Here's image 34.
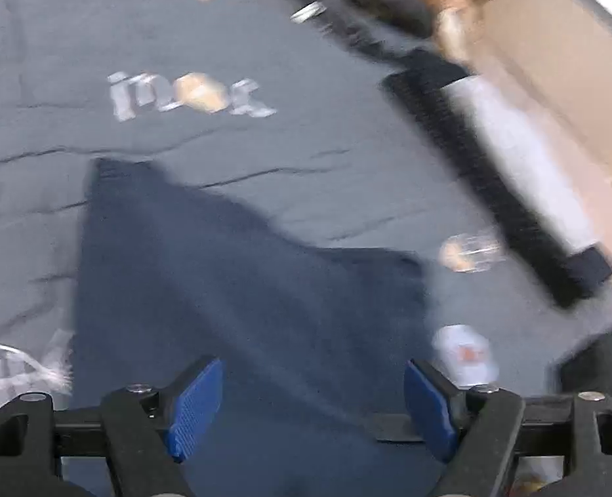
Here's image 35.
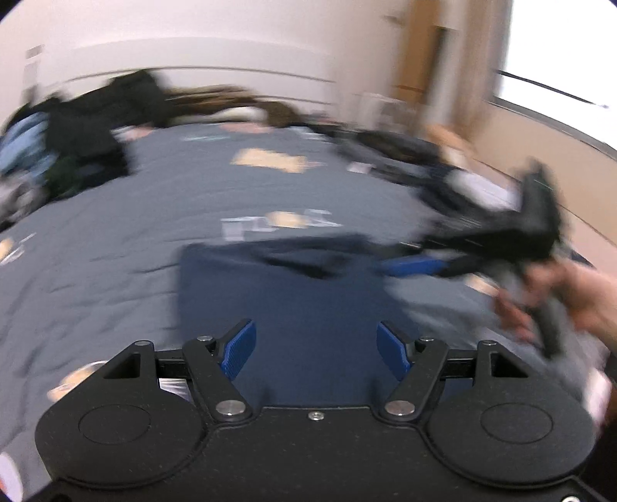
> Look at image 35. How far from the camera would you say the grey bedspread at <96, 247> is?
13.1 in.
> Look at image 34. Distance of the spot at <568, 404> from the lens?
3.6 in.
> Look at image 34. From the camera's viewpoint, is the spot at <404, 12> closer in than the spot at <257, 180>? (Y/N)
N.
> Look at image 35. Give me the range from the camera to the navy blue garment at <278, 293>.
11.8 in.
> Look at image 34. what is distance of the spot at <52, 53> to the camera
15.9 in.
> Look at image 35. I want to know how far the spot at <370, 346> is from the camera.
10.2 in.
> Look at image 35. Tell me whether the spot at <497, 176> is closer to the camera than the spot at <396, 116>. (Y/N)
Y.
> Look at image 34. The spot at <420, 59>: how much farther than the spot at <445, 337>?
10.7 in.
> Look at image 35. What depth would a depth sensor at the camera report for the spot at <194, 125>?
44.6 in.
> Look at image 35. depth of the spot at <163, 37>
43.5 in.
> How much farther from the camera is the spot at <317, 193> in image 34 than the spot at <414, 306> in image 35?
5.3 in.
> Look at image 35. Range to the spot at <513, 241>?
8.2 in.
